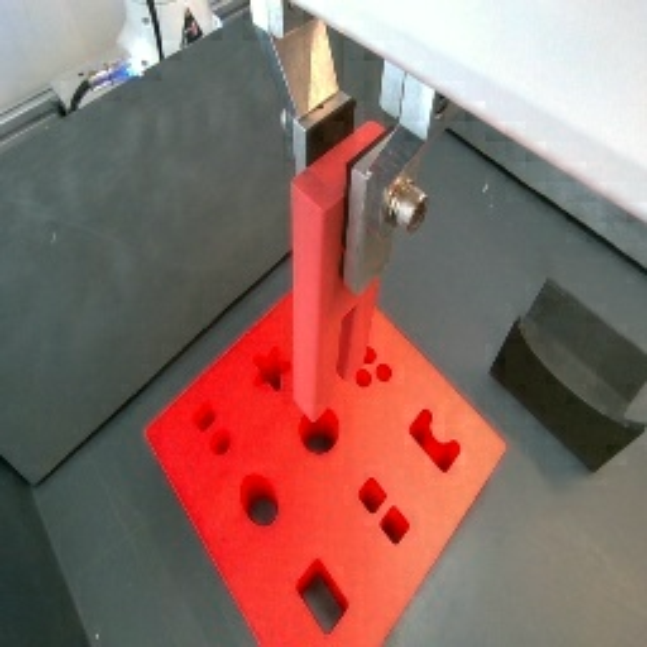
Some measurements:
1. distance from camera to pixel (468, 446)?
roughly 34.5 cm
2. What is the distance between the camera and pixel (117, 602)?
roughly 34.1 cm
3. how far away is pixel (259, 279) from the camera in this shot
roughly 49.2 cm
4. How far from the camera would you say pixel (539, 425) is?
roughly 40.4 cm
